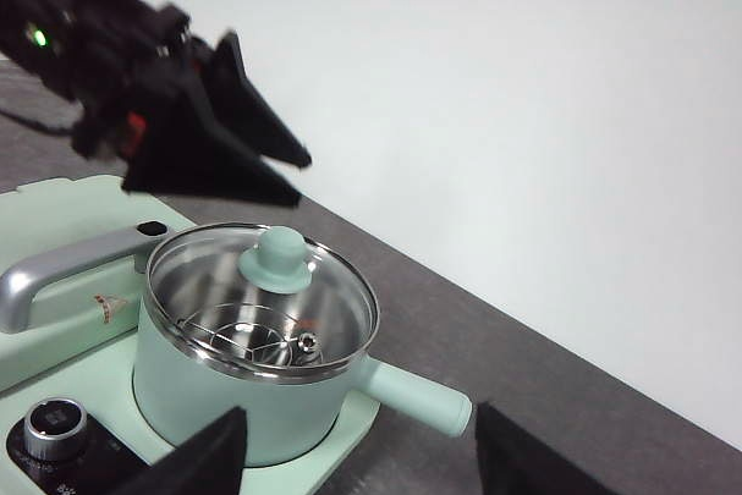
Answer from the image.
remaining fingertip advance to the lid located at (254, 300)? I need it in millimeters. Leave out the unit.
295
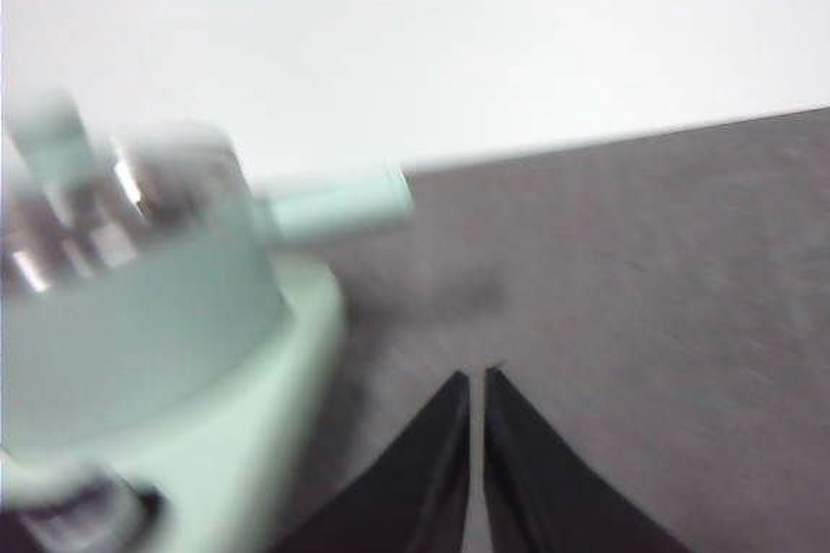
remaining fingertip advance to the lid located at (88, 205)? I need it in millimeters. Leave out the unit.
164
